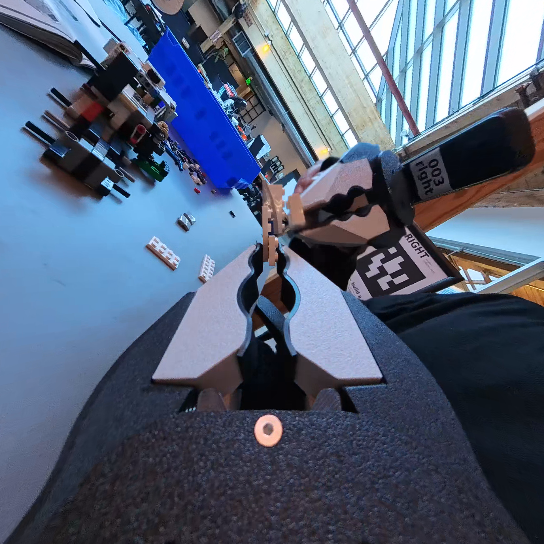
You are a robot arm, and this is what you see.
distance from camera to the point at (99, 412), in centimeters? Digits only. 5.6
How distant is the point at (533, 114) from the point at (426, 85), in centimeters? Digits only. 492.9
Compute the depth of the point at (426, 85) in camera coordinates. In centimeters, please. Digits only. 420.7
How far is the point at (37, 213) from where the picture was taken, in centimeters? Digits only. 12.9
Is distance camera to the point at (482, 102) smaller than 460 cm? Yep
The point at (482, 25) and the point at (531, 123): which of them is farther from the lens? point at (482, 25)
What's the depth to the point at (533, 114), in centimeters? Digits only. 75.6
